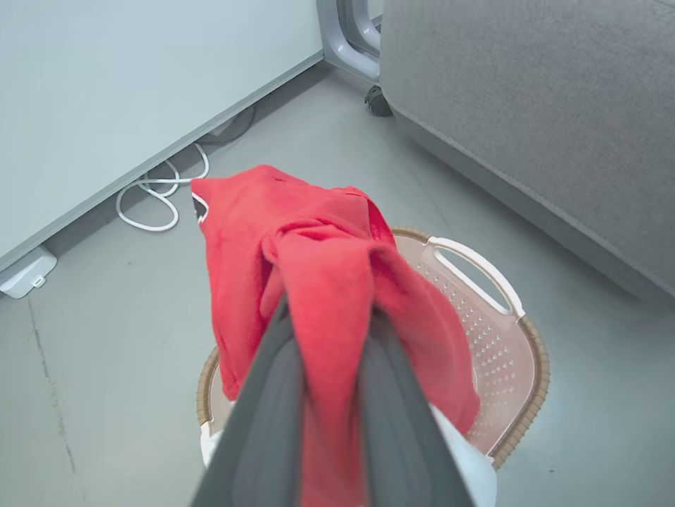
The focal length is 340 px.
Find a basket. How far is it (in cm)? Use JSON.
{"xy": [511, 370], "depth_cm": 32.7}
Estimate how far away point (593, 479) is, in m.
0.36
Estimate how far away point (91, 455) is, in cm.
43.7
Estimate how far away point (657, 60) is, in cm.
24.8
